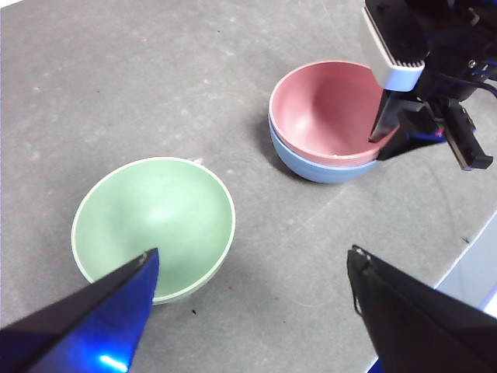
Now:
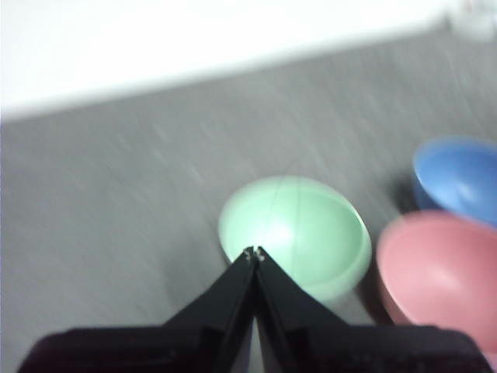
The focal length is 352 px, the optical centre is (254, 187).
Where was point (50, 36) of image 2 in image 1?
out of view
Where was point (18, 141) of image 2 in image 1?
out of view
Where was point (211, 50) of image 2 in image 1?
out of view
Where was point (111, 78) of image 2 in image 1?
out of view
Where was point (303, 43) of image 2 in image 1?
out of view
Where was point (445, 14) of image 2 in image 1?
out of view
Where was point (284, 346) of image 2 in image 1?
on the gripper
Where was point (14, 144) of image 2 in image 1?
out of view
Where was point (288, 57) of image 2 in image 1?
out of view
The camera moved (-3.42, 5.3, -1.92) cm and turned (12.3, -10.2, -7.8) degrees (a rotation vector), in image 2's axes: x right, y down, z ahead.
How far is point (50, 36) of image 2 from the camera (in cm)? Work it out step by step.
In image 1: out of view, so can't triangulate
Estimated depth: about 60.4 cm
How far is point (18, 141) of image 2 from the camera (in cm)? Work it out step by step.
In image 1: out of view, so can't triangulate
Estimated depth: about 57.5 cm
